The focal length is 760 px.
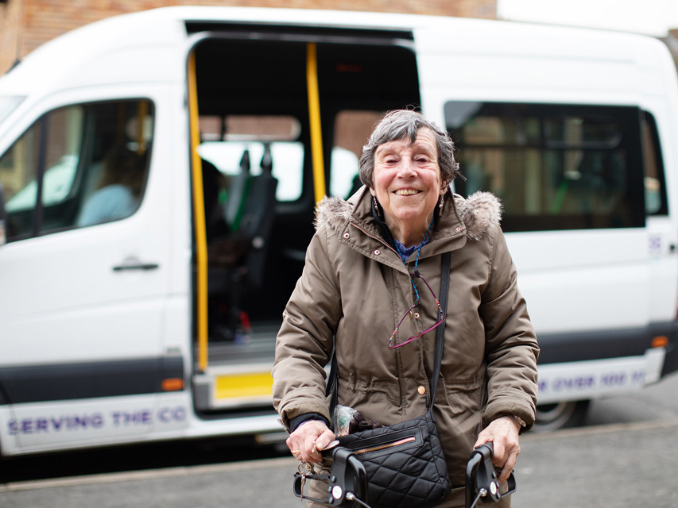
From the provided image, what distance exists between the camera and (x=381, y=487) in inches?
77.2

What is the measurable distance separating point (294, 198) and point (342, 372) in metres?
4.95

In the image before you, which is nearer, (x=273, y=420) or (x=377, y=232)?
(x=377, y=232)

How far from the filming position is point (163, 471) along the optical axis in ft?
13.7

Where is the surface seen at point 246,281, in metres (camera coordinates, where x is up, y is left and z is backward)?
(-0.22, 0.74, -6.02)

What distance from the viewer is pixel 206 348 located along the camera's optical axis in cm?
458

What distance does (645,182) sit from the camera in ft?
16.9

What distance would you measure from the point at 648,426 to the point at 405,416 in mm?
3534

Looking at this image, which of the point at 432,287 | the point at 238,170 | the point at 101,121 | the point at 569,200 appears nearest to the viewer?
the point at 432,287

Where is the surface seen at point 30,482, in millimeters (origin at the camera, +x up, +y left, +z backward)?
(-1214, 1632, -4036)

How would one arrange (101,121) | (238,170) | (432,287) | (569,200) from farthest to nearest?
(238,170)
(569,200)
(101,121)
(432,287)

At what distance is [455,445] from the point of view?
6.91ft

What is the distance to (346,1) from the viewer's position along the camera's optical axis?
418 inches

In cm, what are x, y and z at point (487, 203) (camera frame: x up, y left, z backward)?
(15, -44, -225)

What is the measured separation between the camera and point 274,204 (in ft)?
19.9

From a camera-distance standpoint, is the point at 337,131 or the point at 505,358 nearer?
the point at 505,358

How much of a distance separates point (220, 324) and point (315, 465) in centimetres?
397

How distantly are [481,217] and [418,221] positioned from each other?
0.19 metres

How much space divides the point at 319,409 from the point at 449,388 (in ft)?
1.24

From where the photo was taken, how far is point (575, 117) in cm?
502

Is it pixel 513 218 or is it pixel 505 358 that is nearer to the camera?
pixel 505 358

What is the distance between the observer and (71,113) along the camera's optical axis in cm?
412

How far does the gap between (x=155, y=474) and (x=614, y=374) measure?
9.86ft
